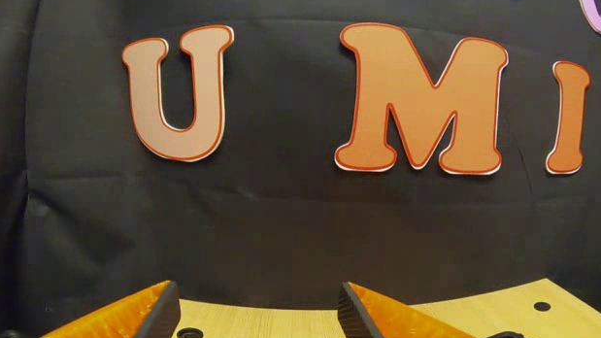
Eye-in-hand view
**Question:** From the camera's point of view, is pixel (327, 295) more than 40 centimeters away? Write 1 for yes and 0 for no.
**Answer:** 1

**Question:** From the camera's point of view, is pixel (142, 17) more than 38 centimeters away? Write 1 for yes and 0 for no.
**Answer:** 1

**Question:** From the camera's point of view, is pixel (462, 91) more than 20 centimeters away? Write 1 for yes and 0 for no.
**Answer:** 1

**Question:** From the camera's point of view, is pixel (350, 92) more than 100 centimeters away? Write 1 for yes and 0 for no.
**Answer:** 0

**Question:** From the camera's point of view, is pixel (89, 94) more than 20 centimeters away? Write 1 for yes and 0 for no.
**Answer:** 1

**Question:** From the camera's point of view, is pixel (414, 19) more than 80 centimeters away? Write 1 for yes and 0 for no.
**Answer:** 0

